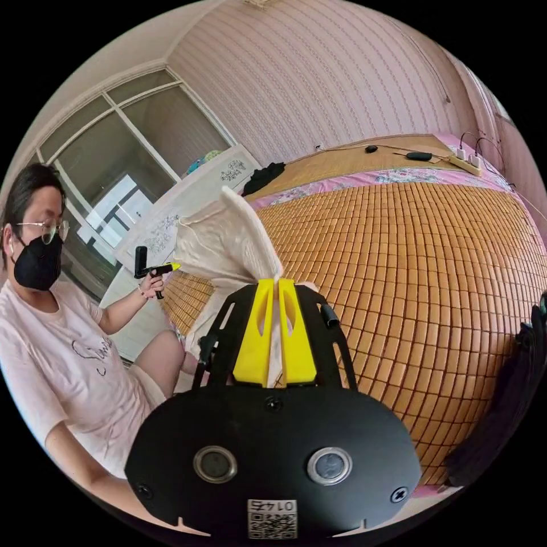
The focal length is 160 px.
Q: Of the two, the spot at pixel 194,173 and the spot at pixel 384,354, which one is farther back? Tell me briefly.
A: The spot at pixel 194,173.
Q: does the camera sit more than 1000 millimetres from the spot at pixel 286,165
A: yes
Q: Could you work out the distance between the spot at pixel 194,173 and the spot at pixel 384,354? Tell me briefly.
A: Around 1955 millimetres, point to point.
Q: In this image, which is closer: the spot at pixel 364,227 or the spot at pixel 380,358? Tell me briefly.
A: It looks like the spot at pixel 380,358 is nearer.
Q: Which is nearer to us in this shot, the spot at pixel 200,299 or the spot at pixel 367,324? Tell me briefly.
A: the spot at pixel 367,324
Q: Can you measure the spot at pixel 364,227 to the spot at pixel 367,324? Tell me briefly.
A: Looks like 309 millimetres.
